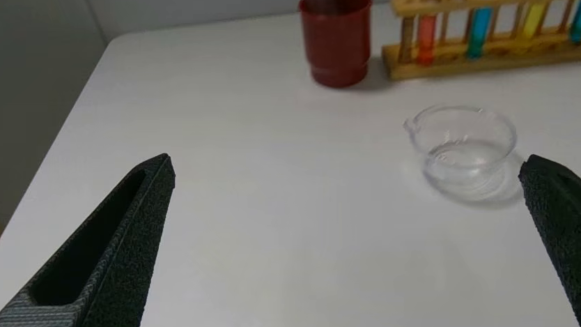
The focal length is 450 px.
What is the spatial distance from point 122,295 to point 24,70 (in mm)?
817

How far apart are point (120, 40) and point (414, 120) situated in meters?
0.48

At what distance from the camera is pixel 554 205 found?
106 millimetres

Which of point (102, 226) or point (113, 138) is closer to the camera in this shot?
point (102, 226)

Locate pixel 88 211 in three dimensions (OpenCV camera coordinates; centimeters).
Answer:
(-18.9, 4.5, 42.7)

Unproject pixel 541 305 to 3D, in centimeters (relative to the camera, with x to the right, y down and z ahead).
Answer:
(17.3, 9.7, 29.5)

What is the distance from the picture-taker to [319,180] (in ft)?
1.37

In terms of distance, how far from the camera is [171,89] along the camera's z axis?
57.5 cm

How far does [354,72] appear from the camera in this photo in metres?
0.52

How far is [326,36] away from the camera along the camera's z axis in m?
0.48

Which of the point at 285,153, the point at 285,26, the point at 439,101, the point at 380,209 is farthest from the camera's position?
the point at 285,26

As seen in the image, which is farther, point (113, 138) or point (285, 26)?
point (285, 26)

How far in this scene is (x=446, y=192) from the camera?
1.262ft

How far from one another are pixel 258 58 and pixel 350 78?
0.15 metres

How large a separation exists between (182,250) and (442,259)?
210 mm

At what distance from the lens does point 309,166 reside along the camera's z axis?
43.4cm

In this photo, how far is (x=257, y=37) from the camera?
0.65 meters

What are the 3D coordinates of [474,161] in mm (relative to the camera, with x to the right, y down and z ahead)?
(172, -2, 410)

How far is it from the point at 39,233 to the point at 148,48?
350 mm

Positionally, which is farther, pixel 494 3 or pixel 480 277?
pixel 494 3

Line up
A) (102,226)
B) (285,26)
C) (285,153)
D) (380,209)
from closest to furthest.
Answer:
(102,226)
(380,209)
(285,153)
(285,26)

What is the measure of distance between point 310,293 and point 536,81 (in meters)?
0.36

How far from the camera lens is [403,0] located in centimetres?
48.4
